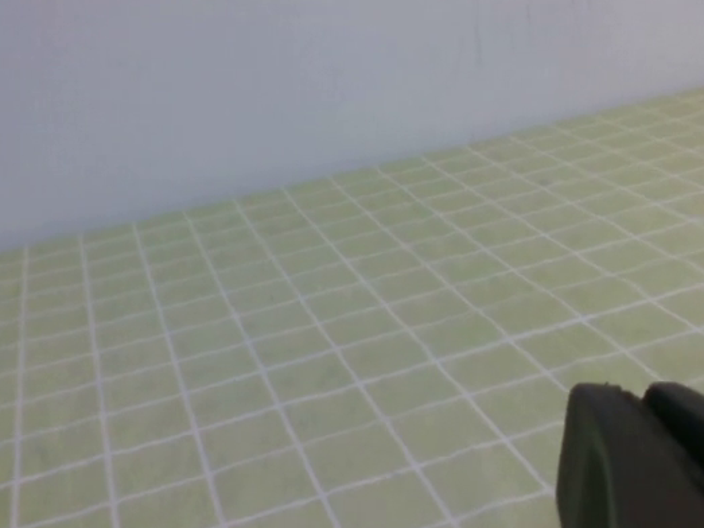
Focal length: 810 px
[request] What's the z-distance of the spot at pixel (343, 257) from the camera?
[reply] Its depth is about 64.2 centimeters.
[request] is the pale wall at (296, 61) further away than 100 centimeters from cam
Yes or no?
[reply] no
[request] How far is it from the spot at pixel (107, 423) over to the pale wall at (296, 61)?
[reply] Close to 41.6 centimeters.
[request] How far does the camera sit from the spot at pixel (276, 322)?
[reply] About 56.1 centimeters from the camera.
